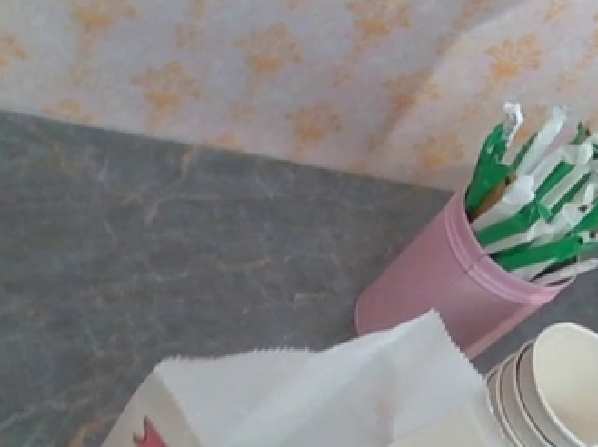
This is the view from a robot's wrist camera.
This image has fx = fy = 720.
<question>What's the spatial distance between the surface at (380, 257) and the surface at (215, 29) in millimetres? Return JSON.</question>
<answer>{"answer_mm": 247}</answer>
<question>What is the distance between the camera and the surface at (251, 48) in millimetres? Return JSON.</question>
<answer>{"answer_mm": 604}</answer>
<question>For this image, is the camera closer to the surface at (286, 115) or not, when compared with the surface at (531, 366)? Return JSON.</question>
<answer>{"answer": false}</answer>
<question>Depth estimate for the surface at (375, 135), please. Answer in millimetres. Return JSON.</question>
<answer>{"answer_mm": 708}</answer>
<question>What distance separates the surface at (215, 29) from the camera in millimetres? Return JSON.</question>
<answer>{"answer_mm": 584}</answer>
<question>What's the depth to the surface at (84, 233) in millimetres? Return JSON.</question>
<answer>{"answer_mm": 541}</answer>
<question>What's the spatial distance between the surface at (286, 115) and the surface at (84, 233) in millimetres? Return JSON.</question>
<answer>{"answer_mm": 224}</answer>
